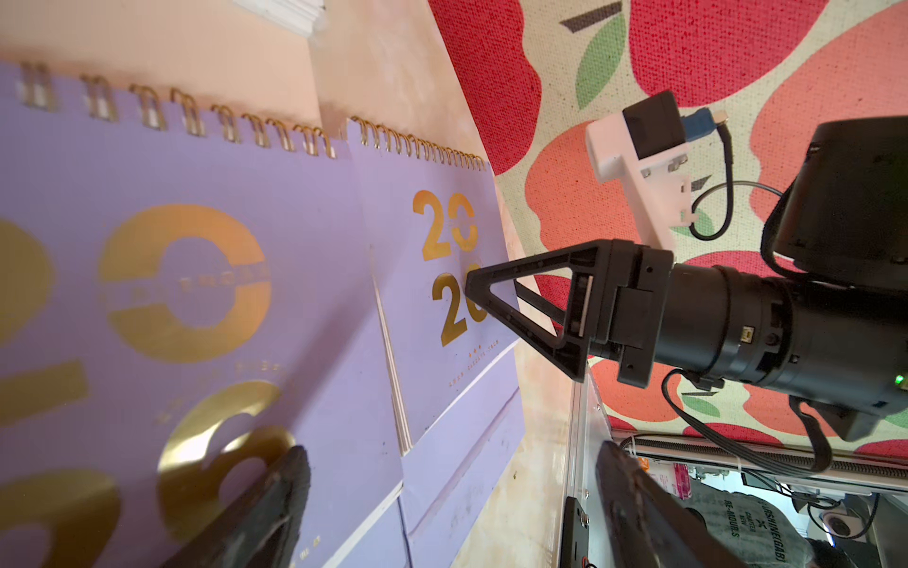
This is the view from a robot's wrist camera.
end effector lateral offset to the lilac cover near (86, 170) ... Left 75 mm
the lilac cover near (86, 170) along-axis offset from the fingertips ... 6 mm
EE-frame vertical error the lilac cover near (86, 170) ... Up 77 mm
